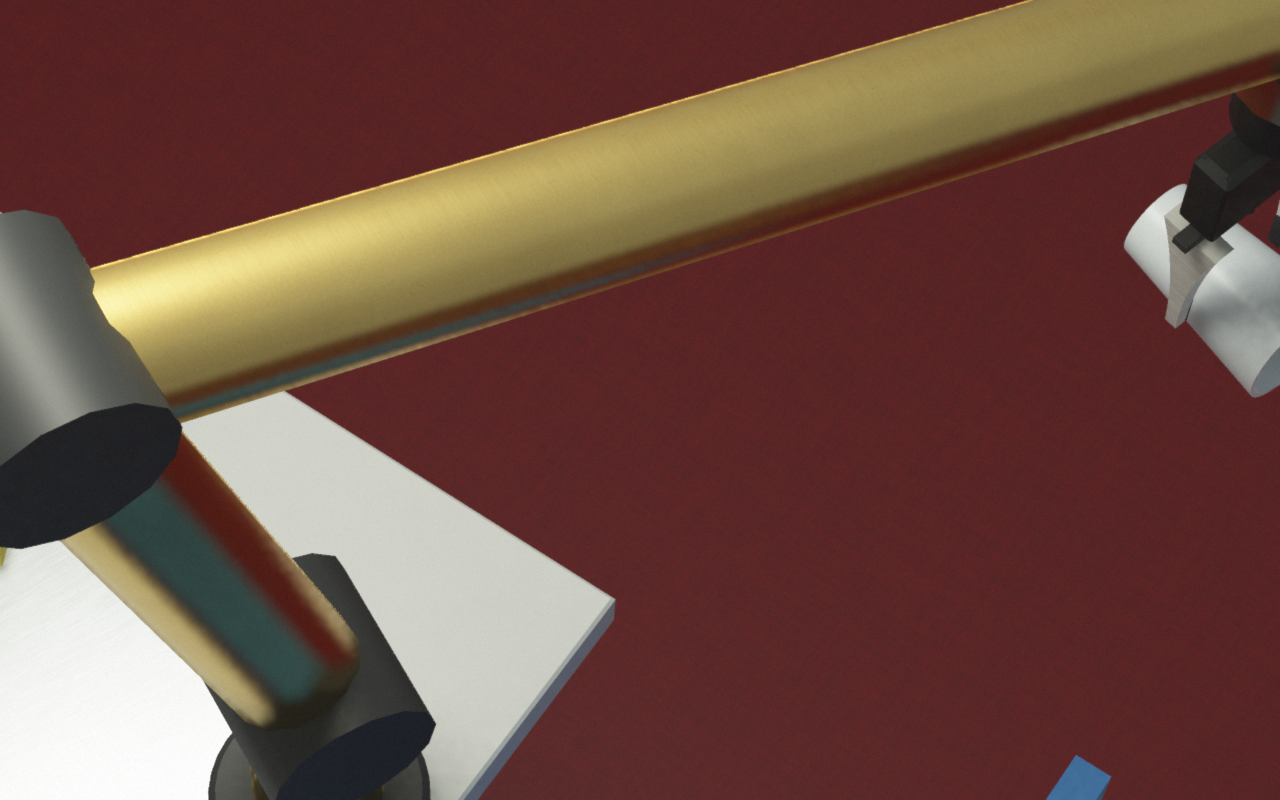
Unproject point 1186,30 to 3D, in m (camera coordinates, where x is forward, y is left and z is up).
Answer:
(1.597, -0.241, 0.163)

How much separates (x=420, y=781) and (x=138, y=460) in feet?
1.728

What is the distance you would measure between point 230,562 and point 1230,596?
1504 millimetres

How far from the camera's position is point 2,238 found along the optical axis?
1332mm

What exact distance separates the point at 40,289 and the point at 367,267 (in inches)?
5.20

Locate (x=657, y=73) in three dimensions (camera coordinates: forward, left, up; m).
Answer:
(3.073, -0.015, 0.277)

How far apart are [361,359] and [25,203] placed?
163.4 centimetres

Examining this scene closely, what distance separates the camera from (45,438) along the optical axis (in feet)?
4.250

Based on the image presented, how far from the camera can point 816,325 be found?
2.961 meters

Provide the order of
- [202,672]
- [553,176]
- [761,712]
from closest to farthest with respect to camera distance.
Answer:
[553,176]
[202,672]
[761,712]

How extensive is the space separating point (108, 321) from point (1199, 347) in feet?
5.768

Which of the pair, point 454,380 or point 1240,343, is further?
point 454,380

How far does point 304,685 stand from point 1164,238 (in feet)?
1.820

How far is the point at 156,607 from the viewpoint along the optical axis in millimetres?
1502

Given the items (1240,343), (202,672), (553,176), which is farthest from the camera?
(1240,343)

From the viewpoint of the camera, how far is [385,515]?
194.9 centimetres

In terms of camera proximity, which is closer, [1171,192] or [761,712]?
[1171,192]

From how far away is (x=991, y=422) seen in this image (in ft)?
9.597

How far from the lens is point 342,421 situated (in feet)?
9.514

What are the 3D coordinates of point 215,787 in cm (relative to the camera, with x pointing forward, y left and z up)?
(183.1, 21.5, -19.6)

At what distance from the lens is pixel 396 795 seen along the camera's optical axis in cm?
183.4

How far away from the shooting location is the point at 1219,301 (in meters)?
1.895

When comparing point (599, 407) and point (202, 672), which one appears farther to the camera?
point (599, 407)
